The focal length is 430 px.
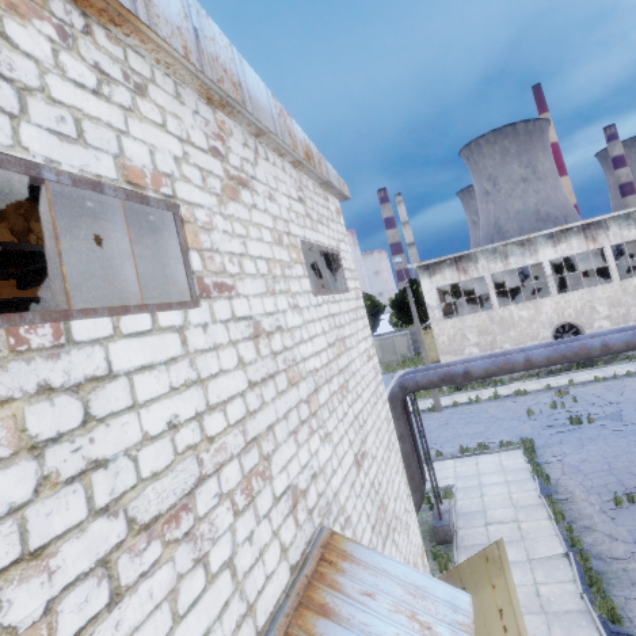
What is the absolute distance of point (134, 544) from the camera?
9.91 ft

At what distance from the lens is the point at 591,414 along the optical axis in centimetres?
2161

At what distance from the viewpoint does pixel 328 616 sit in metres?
4.57

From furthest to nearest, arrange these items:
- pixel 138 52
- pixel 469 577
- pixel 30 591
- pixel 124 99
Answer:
pixel 469 577 → pixel 138 52 → pixel 124 99 → pixel 30 591

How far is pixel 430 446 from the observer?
76.0ft

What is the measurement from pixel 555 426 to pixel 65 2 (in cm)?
2386

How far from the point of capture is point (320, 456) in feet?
20.9

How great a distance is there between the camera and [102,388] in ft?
9.84

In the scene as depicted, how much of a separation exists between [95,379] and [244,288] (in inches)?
97.1

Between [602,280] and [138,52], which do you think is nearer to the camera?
[138,52]

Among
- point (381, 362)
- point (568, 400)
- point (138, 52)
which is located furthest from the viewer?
point (381, 362)

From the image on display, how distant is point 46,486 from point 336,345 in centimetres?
614

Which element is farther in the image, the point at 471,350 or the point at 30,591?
the point at 471,350

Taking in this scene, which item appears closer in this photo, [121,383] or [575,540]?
[121,383]

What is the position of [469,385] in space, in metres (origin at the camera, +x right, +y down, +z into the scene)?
(11.39, 4.90, 32.38)

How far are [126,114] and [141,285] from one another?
10306 mm

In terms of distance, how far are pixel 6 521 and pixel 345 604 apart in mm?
3614

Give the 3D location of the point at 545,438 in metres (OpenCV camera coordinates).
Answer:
(10.64, 5.51, 20.25)

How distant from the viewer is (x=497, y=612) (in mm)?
6435

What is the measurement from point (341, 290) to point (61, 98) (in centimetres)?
710

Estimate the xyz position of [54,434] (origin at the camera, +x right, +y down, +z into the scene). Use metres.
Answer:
(-1.49, 0.64, 2.63)

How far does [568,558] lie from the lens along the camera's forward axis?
40.1 feet

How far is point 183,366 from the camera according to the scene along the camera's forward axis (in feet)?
12.6
